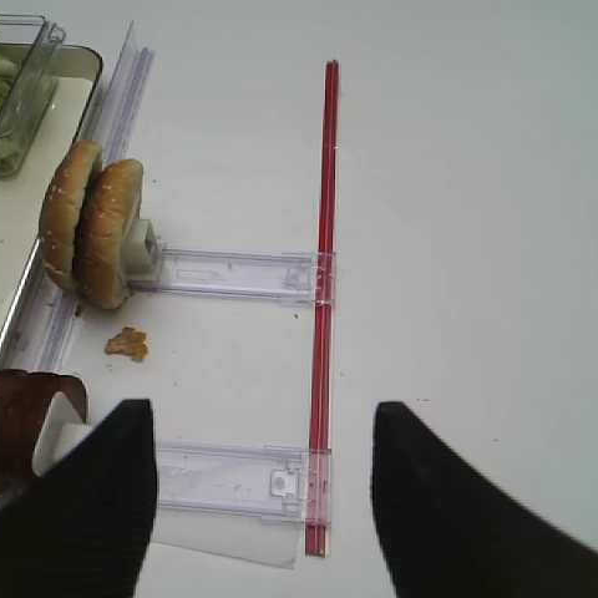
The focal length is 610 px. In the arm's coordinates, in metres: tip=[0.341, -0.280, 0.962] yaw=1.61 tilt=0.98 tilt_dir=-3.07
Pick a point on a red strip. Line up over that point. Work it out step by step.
Red strip: at (320, 374)
Spot straight below the gripper: (278, 564)
Offset right in the image ≈ 0.024 m
Offset up in the image ≈ 0.091 m
Image right, in the arm's axes = (cos(yaw), sin(yaw)) = (cos(1.61), sin(1.61)) = (-0.039, 0.999)
Image up, in the arm's axes = (-sin(yaw), cos(yaw)) = (-0.999, -0.039)
Move = offset right · image right + offset up · image up = 0.024 · (-0.039, 0.999) + 0.091 · (-0.999, -0.039) = (-0.092, 0.020) m
Target = tip + move = (0.341, -0.280) + (-0.092, 0.020) = (0.249, -0.260) m
Length of the move = √((-0.092)² + 0.020²) = 0.094 m
Lined up before the move (within 0.02 m)? 0.094 ≥ 0.02, so no
